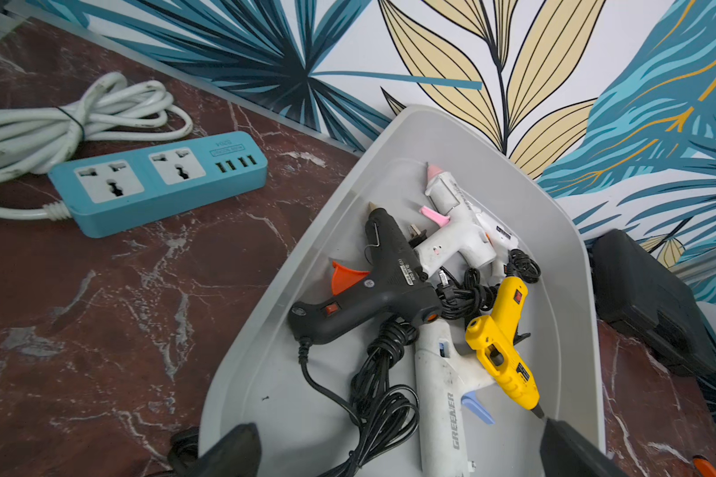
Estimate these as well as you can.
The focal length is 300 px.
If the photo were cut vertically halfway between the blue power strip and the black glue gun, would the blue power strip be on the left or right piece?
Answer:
left
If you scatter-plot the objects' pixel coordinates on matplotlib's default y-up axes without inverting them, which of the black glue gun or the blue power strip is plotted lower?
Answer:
the blue power strip
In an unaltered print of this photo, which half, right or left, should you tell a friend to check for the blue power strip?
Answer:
left
